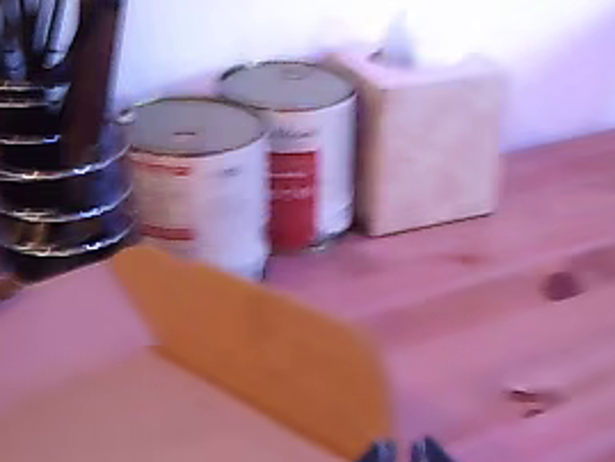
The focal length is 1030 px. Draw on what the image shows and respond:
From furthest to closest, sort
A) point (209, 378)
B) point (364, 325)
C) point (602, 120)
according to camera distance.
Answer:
1. point (602, 120)
2. point (364, 325)
3. point (209, 378)

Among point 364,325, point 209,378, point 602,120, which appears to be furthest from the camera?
point 602,120

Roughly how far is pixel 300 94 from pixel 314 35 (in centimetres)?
8.1

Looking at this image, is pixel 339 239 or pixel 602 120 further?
pixel 602 120

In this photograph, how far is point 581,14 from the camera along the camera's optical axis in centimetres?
91.6

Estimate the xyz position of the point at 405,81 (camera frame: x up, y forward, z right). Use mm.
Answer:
(108, 744, 71)

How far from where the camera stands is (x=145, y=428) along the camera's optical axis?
51.0 centimetres

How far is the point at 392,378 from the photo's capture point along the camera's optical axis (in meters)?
0.624

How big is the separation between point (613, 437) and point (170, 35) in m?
0.403

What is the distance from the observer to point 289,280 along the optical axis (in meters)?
0.730

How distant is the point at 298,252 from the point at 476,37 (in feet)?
0.842

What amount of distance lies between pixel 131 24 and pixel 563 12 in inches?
15.58

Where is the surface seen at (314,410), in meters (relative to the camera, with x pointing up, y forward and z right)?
(-0.084, 0.482, 0.003)

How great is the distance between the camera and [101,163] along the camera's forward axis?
0.643 meters

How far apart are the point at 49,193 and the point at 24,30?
0.098 metres

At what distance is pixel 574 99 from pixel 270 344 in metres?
0.565

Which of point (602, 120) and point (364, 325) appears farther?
point (602, 120)

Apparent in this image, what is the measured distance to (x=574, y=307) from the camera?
0.697 metres

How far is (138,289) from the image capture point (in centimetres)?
55.6

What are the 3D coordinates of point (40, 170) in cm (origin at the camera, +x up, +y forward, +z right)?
(3.7, 64.7, -16.4)

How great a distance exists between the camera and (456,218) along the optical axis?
809mm

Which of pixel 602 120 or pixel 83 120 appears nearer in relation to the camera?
pixel 83 120

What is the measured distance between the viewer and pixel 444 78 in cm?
74.8
